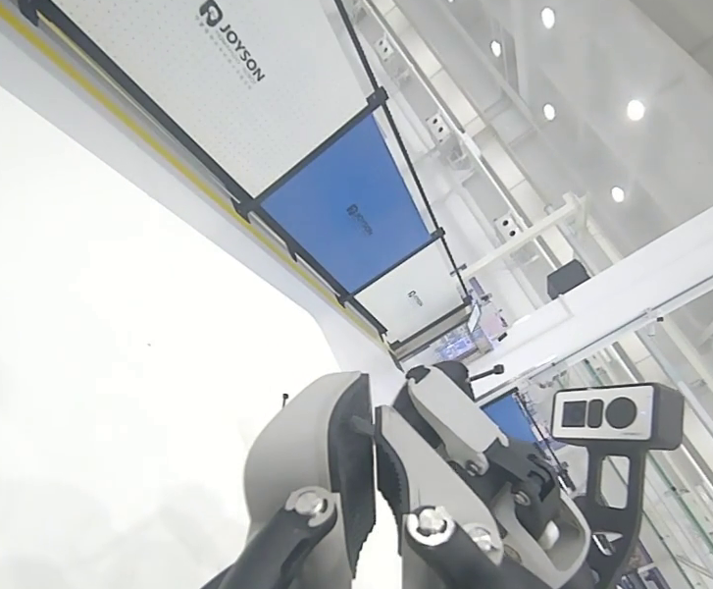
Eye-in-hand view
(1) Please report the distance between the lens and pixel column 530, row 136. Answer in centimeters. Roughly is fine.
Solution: 554 centimeters
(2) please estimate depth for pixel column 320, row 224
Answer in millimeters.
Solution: 2905 millimeters
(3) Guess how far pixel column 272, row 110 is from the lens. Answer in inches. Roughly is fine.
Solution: 89 inches
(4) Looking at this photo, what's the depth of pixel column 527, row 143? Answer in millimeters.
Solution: 5525 millimeters
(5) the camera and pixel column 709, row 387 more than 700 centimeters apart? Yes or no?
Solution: no
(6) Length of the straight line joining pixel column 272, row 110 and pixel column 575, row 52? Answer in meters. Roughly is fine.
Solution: 3.33 meters
